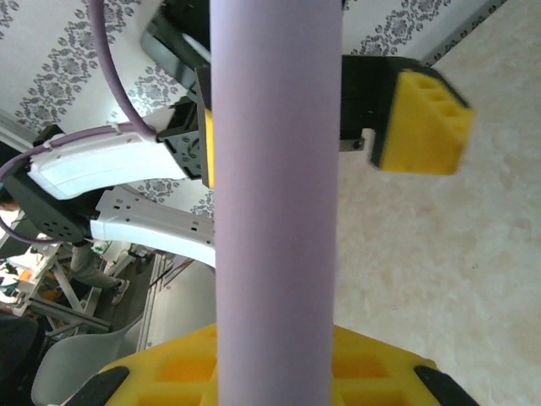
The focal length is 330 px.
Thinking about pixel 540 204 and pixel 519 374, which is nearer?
pixel 519 374

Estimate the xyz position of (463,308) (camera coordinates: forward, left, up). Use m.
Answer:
(0.362, -0.212, -0.112)

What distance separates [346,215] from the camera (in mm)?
577

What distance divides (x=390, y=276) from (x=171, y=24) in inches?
15.32

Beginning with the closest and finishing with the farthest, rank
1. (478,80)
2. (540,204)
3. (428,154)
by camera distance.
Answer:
(428,154), (540,204), (478,80)

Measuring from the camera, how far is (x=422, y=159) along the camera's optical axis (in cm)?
16.3

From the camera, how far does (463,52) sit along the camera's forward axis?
0.577 metres

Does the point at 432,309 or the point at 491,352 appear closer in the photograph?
the point at 491,352

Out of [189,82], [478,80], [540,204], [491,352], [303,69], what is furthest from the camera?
[478,80]

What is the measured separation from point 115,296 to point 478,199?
3.128 meters

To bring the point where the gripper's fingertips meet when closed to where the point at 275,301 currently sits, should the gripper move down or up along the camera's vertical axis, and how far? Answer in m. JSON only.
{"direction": "up", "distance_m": 0.022}

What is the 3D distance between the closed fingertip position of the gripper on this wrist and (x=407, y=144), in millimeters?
125

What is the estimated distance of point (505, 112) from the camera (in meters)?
0.452

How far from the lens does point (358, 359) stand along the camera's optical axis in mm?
70

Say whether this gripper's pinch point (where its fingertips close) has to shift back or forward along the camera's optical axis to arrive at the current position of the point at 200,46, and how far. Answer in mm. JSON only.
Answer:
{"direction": "forward", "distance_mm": 142}

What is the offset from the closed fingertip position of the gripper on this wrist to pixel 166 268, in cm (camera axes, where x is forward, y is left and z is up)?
(72.7, 25.7, -11.8)

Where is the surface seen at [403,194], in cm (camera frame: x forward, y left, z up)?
(50.7, -20.3, 1.8)

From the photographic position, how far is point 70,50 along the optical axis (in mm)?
587

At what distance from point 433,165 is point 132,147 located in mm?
267

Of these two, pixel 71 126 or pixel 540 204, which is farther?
pixel 71 126

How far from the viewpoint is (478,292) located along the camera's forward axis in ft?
1.182

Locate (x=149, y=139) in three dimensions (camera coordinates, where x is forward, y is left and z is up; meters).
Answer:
(0.308, 0.113, 0.062)

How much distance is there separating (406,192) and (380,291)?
0.521 feet

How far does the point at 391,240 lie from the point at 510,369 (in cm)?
20.6

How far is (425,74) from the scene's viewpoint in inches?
7.03

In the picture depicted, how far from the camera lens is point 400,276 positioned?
0.439m

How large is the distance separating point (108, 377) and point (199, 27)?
230mm
